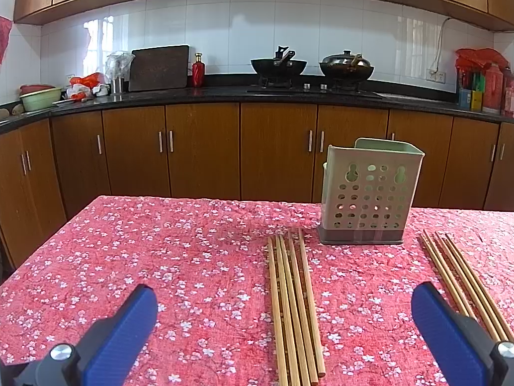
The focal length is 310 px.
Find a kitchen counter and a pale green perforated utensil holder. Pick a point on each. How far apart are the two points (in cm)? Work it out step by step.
Kitchen counter: pixel (188, 93), depth ≈ 148.5 cm
Pale green perforated utensil holder: pixel (369, 190), depth ≈ 40.8 cm
Difference across the image ≈ 84.2 cm
Depth difference = 148.5 - 40.8 = 107.7 cm
Total distance = √(difference across the image² + depth difference²) = √(84.2² + 107.7²) = 136.7 cm
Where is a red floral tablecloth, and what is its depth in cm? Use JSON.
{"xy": [188, 256], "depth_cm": 39.2}
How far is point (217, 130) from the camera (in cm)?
147.0
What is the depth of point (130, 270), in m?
0.349
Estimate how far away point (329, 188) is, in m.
0.407
